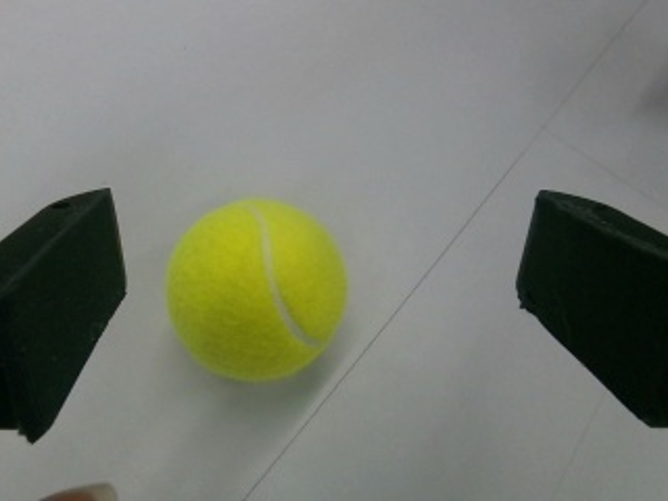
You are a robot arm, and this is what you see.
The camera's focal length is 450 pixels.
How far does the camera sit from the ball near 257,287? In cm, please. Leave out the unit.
14.1
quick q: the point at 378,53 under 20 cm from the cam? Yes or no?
No.
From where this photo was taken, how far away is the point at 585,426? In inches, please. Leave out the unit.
8.1
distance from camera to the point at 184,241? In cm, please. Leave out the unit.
15.4
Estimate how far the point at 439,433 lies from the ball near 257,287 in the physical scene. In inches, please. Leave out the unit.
4.2
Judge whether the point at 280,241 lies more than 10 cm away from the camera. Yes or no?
Yes.
